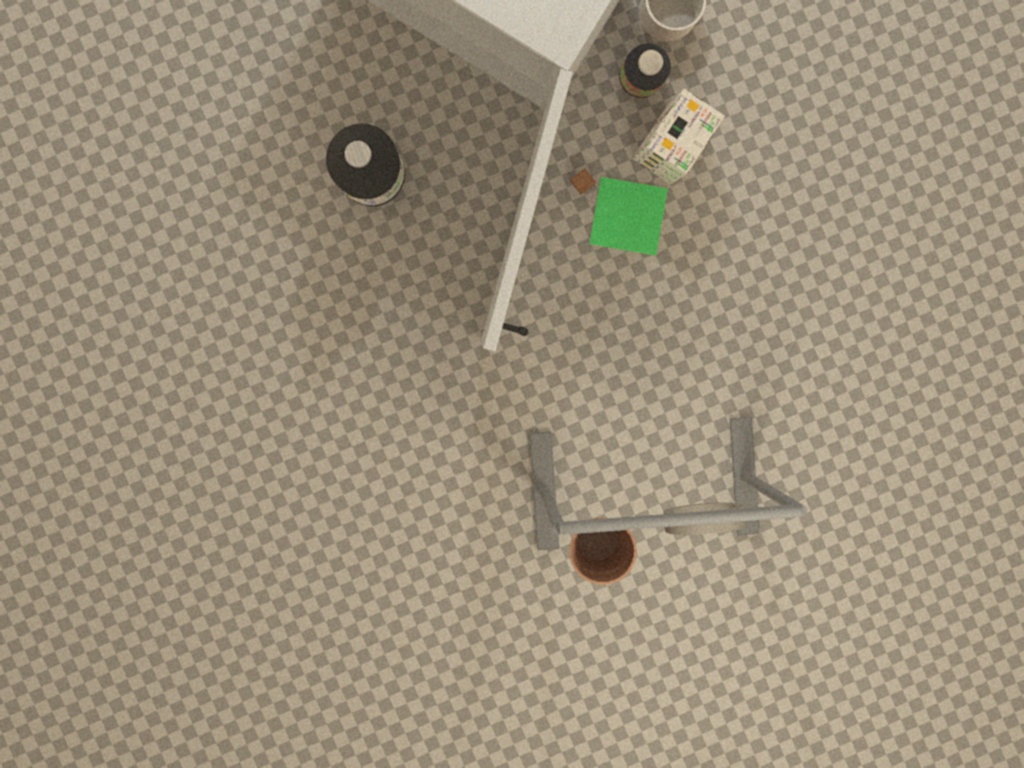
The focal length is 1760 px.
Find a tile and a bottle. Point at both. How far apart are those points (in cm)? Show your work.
Tile: at (628, 216), depth ≈ 237.8 cm
Bottle: at (365, 164), depth ≈ 206.6 cm
Difference in the image plane ≈ 33.2 cm
Depth difference = 237.8 - 206.6 = 31.2 cm
Distance = √(difference in the image plane² + depth difference²) = √(33.2² + 31.2²) = 45.6 cm
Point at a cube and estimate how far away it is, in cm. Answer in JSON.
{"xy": [583, 181], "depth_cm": 235.4}
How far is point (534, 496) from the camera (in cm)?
238.5
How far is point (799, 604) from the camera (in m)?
2.411
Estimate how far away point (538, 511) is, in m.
2.385
